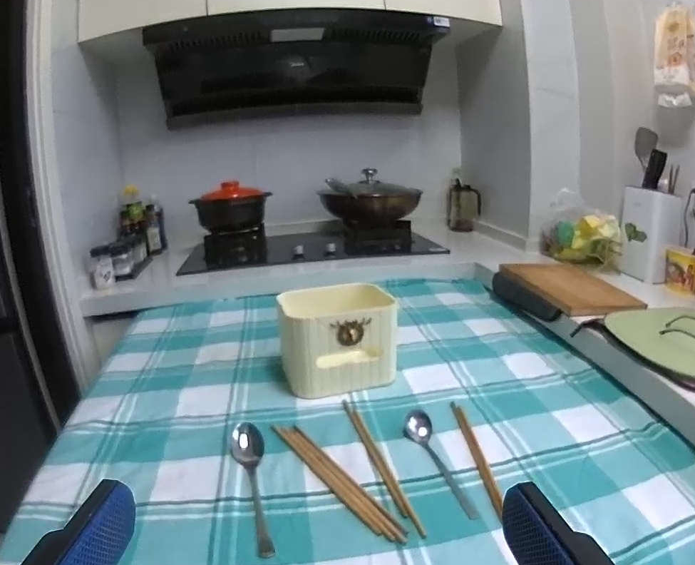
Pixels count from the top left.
[INFO] range the surface at (269,107) to the surface at (297,255): 57 centimeters.
[INFO] which farther the surface at (311,145) or the surface at (12,112): The surface at (311,145).
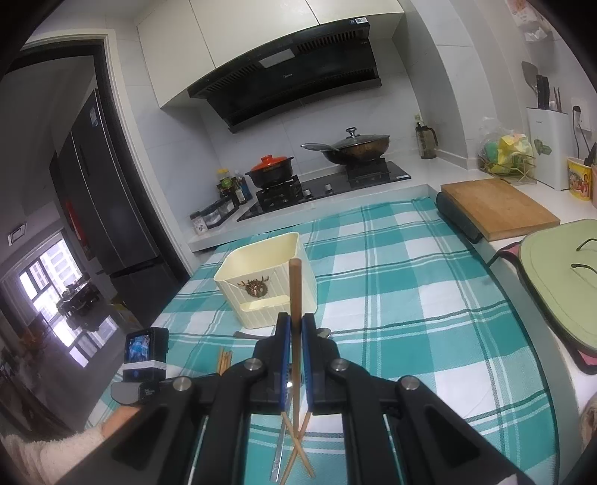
[INFO] range the surface at (308,95) to the surface at (212,80): 49 centimeters.
[INFO] which farther the surface at (416,163) or the surface at (212,80): The surface at (416,163).
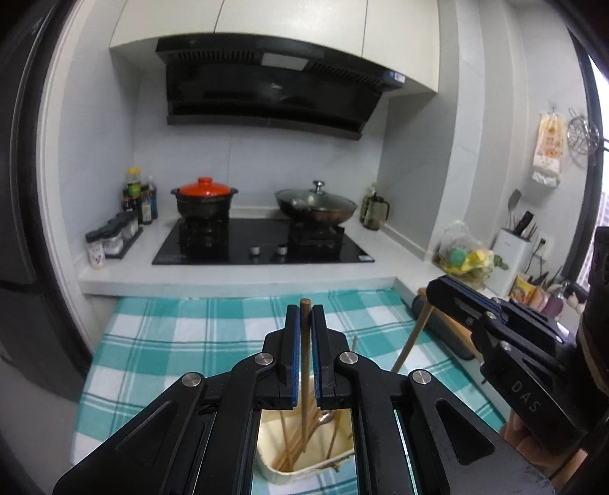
[INFO] range the surface at (211,198) to the surface at (368,248): 62 centimeters.
[INFO] which farther the surface at (337,254) or the surface at (288,141): The surface at (288,141).
